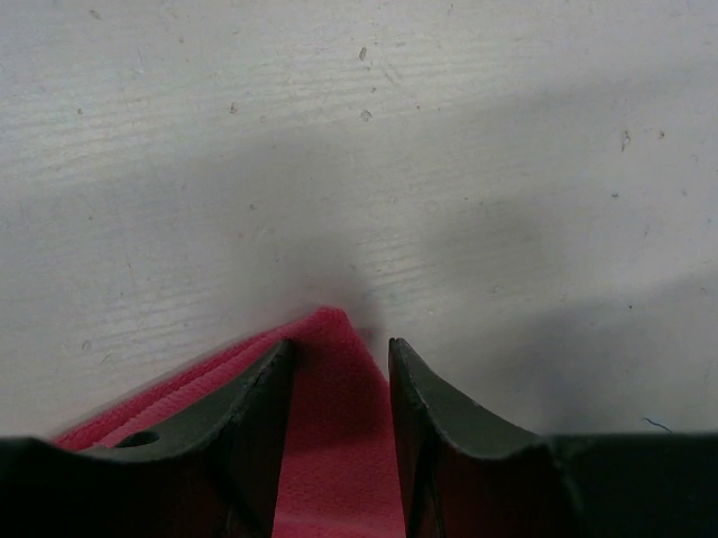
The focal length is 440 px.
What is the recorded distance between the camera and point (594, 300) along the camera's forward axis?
17.7cm

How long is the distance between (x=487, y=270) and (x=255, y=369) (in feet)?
0.310

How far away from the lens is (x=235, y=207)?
143 mm

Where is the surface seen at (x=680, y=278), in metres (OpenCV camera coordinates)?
(0.131, 0.002, 0.181)

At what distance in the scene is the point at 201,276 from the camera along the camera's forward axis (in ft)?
0.484

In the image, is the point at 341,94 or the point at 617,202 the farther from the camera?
the point at 617,202

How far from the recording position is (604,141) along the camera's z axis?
0.159 meters

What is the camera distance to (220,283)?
149mm

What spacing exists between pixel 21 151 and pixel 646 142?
211 mm

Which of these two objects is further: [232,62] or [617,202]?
[617,202]

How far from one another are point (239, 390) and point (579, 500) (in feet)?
0.262

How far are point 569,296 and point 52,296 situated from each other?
0.187 metres

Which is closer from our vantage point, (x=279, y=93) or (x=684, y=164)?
(x=279, y=93)

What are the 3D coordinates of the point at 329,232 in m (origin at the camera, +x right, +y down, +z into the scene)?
(-0.013, -0.014, 0.151)

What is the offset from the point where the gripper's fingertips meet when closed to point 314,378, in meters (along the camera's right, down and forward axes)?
(-0.010, 0.013, 0.009)

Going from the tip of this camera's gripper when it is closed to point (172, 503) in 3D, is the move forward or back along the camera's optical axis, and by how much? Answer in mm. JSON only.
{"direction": "back", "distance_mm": 96}

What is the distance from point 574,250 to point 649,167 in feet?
0.136

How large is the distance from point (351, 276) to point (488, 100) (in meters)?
0.076

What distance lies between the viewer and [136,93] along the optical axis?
130 millimetres

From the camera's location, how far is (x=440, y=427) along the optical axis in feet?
0.250

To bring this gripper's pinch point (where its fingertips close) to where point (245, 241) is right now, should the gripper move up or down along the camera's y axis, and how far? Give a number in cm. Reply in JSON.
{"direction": "up", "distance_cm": 3.5}

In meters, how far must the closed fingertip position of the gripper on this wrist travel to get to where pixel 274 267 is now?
0.035

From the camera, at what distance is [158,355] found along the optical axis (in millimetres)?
152

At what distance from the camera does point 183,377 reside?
0.507 ft

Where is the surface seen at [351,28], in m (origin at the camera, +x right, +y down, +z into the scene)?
(-0.005, -0.076, 0.135)
